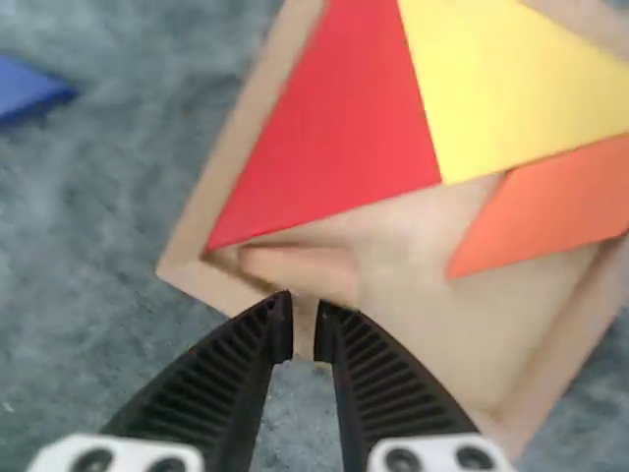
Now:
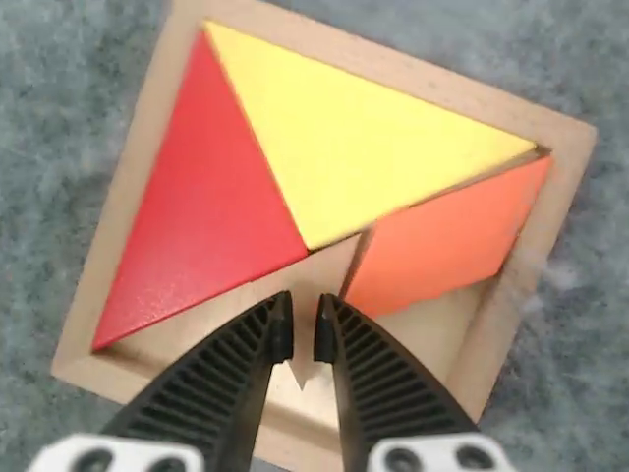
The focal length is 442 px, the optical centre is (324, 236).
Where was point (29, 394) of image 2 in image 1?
[123, 295]
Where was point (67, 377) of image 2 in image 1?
[172, 280]
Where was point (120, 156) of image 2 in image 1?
[250, 61]
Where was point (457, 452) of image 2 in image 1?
on the gripper
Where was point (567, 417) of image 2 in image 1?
out of view
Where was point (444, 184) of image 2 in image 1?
[591, 132]
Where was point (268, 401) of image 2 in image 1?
hidden
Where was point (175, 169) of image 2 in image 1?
[313, 80]
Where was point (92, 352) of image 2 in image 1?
[201, 257]
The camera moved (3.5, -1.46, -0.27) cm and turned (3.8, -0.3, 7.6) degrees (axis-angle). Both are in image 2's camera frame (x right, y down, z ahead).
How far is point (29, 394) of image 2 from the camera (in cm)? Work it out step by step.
In image 1: (123, 295)
Lens distortion: small
Corrected for the turn = (123, 295) rotated by (-3.8, 0.3, -7.6) degrees = (135, 351)
Shift in x = 135 - 29 = 106 px
Pixels from centre = 135 - 324 = -189 px
Depth = (focal length * move right - pixels from centre * move ahead) / shift = (442 * 3.5 - (-189) * (-0.27)) / 106 = (1547 - 51.03) / 106 = 1495.97 / 106 = 14.1 cm
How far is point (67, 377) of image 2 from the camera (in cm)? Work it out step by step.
In image 1: (172, 280)
Lens distortion: small
Corrected for the turn = (172, 280) rotated by (-3.8, 0.3, -7.6) degrees = (182, 329)
Shift in x = 182 - 67 = 115 px
Pixels from centre = 182 - 324 = -142 px
Depth = (focal length * move right - pixels from centre * move ahead) / shift = (442 * 3.5 - (-142) * (-0.27)) / 115 = (1547 - 38.34) / 115 = 1508.66 / 115 = 13.1 cm
